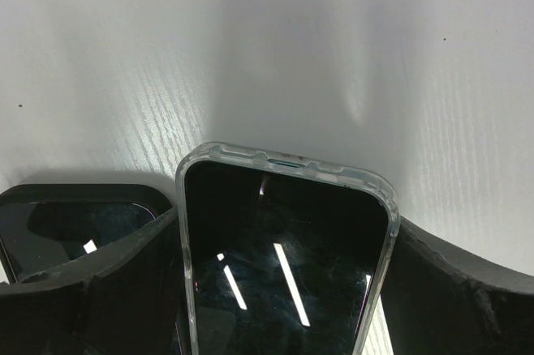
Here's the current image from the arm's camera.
The lateral offset of the black phone at x=286, y=232 from the gripper fingertips is 0.1 in right.
As far as I can tell, the black phone at x=286, y=232 is 4.5 in from the camera.
